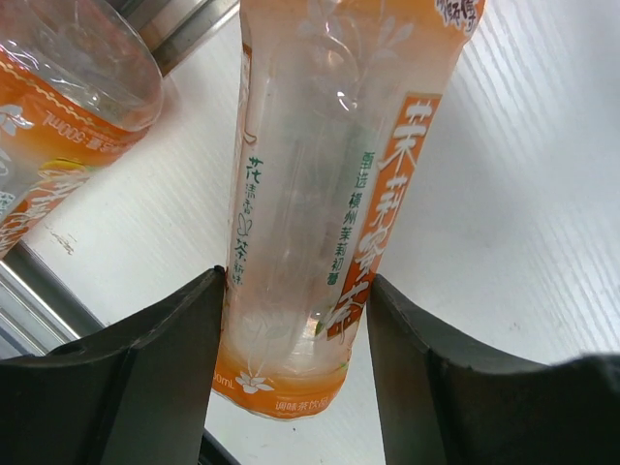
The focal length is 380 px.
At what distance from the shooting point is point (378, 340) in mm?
120

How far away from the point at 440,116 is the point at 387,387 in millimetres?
102

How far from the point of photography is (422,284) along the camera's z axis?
185mm

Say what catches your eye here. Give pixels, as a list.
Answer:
- clear bottle [310, 144]

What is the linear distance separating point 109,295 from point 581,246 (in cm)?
25.8

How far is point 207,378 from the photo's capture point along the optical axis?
12.3cm

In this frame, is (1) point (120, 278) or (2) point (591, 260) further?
(1) point (120, 278)

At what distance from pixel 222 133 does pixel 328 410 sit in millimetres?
181

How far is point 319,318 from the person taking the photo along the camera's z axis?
5.02 inches

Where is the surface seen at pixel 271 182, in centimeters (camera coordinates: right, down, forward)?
(-1.0, -1.5, 10.7)

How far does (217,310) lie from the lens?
135 mm

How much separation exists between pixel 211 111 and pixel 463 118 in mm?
106

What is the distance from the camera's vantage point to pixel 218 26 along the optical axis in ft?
0.551

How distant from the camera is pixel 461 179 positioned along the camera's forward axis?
157mm

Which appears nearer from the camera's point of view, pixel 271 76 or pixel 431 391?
pixel 431 391

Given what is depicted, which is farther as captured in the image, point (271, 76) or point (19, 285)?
point (19, 285)

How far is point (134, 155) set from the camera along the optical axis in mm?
188

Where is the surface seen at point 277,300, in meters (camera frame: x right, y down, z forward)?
(-0.010, 0.021, 0.124)
